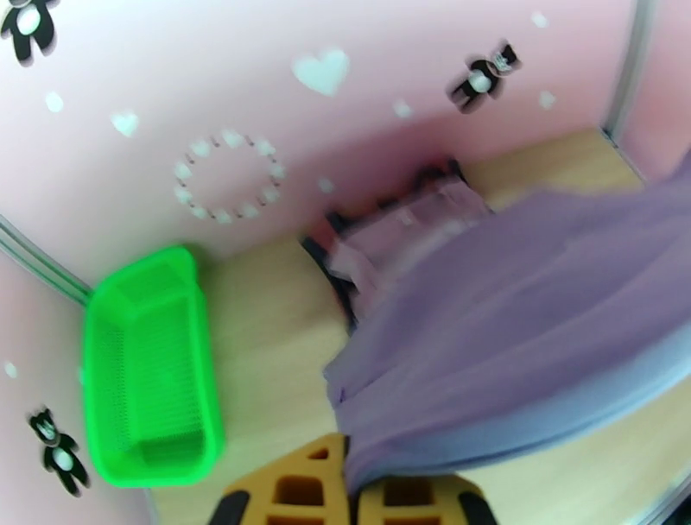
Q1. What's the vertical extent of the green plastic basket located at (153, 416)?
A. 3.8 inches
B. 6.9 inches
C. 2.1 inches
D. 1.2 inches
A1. A.

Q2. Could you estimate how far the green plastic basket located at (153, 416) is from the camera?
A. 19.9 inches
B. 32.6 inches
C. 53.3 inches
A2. A.

